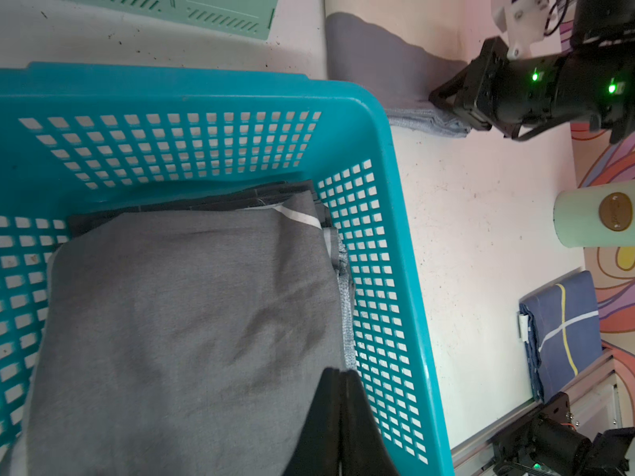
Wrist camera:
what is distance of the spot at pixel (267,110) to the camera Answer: about 18.3cm
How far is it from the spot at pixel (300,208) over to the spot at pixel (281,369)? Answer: about 12.0cm
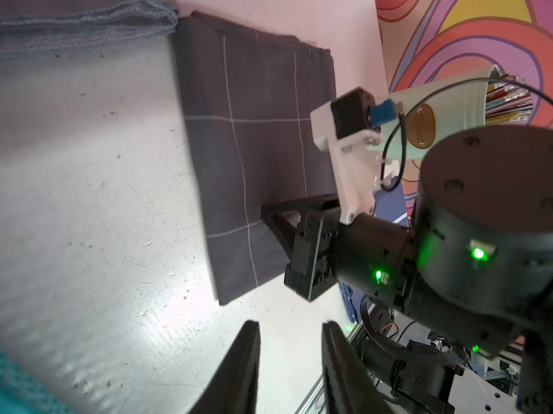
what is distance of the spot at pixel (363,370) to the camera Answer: about 6.8cm
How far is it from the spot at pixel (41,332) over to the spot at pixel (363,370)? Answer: about 20.8cm
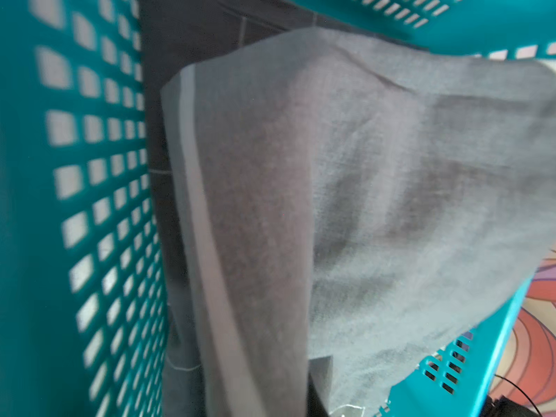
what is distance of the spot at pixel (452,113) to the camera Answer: about 9.7cm
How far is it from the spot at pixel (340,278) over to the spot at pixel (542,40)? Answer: about 13.8cm
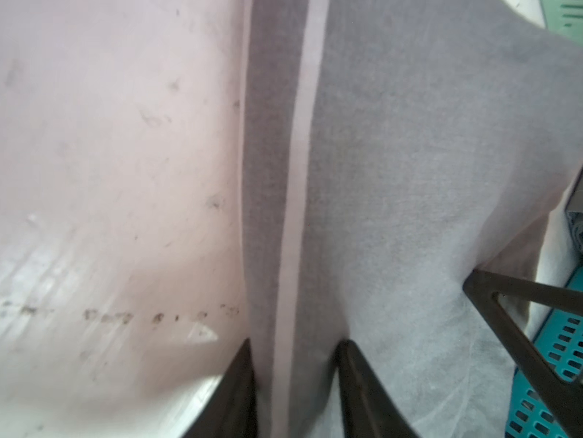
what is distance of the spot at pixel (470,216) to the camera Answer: about 10.7cm
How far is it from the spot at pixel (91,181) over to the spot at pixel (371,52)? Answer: about 8.3cm
